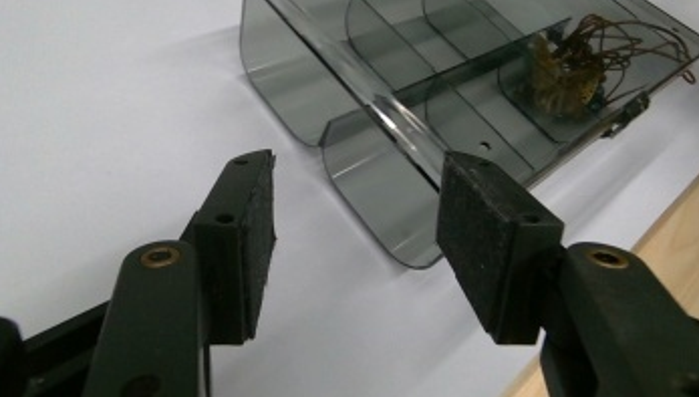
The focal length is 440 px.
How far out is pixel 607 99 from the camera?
0.792 ft

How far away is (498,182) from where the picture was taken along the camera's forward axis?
0.09m

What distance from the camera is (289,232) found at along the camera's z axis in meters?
0.16

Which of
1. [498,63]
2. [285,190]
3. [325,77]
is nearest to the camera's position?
[325,77]

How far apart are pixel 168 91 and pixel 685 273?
0.27 metres

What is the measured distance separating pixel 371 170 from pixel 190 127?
0.08 m

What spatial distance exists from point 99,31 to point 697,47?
279mm

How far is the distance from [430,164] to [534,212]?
2.17 inches

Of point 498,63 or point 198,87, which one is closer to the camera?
point 198,87

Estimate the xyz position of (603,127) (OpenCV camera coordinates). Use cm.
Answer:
(9.4, -2.6, 16.6)

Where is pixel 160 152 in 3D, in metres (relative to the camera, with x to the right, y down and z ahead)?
(-0.072, -0.018, 0.163)

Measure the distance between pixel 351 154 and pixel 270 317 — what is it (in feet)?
0.20

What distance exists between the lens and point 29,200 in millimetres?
139

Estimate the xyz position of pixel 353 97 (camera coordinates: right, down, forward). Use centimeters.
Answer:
(0.1, -3.3, 14.1)

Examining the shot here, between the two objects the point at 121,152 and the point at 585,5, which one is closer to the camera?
the point at 121,152

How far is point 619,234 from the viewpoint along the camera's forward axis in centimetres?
21.1

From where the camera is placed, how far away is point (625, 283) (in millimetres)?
67

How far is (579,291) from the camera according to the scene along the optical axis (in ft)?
0.22

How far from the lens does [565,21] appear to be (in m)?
0.25

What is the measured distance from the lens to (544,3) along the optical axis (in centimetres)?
25.6

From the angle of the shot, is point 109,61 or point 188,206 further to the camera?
point 109,61

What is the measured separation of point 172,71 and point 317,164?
7.5cm

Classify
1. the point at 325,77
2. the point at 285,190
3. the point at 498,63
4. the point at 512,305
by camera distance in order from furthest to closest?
the point at 498,63, the point at 285,190, the point at 325,77, the point at 512,305
